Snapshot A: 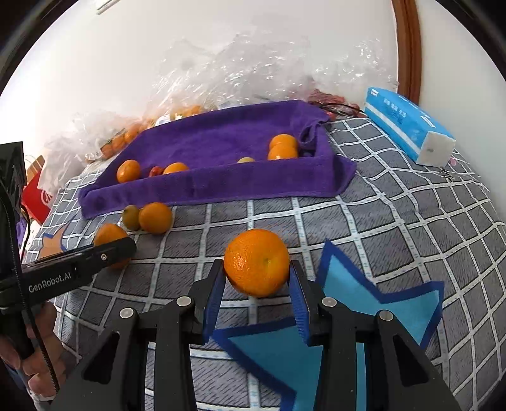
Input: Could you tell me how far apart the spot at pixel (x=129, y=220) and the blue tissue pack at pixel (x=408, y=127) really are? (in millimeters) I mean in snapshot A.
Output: 361 millimeters
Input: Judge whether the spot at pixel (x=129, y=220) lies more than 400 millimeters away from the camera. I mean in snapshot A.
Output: Nope
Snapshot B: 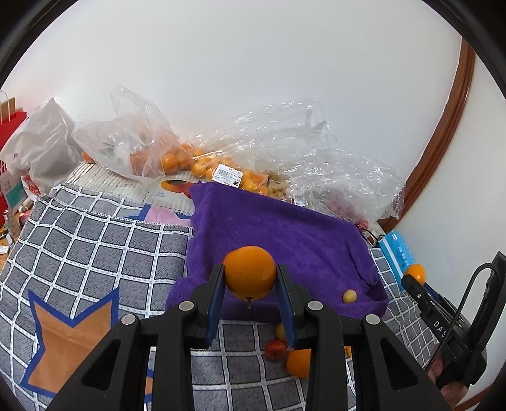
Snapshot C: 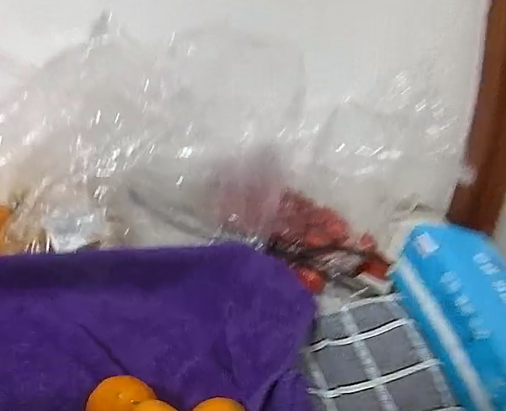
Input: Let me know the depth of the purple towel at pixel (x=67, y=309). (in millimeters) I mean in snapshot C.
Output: 300 millimeters
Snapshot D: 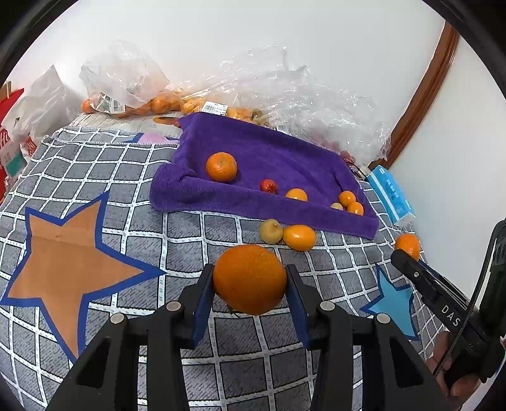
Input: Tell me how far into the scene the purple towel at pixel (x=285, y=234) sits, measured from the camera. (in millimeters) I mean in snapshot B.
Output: 345 millimeters
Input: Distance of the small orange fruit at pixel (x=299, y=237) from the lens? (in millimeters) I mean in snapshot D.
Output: 218 millimeters
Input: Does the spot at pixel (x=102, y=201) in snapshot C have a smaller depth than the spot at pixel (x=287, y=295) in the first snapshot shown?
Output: Nope
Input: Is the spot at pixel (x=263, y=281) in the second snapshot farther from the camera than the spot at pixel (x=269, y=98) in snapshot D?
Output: Nope
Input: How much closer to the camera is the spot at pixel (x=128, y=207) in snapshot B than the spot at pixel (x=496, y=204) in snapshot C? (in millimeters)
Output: 287 millimeters
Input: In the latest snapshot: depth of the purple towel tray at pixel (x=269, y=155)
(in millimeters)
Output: 353 millimeters
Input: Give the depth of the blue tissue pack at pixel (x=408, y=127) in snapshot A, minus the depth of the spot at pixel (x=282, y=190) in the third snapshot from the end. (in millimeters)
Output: -215 millimeters
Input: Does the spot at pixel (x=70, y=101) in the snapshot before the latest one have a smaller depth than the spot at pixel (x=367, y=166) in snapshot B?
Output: Nope
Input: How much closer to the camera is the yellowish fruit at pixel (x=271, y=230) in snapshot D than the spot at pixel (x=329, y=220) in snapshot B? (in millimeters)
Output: 179 millimeters
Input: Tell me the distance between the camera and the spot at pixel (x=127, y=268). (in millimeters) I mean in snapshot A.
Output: 155 millimeters
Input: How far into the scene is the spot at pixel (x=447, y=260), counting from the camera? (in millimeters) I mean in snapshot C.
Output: 305 millimeters
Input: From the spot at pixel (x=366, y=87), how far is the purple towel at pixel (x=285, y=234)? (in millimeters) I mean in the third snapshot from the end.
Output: 434 millimeters
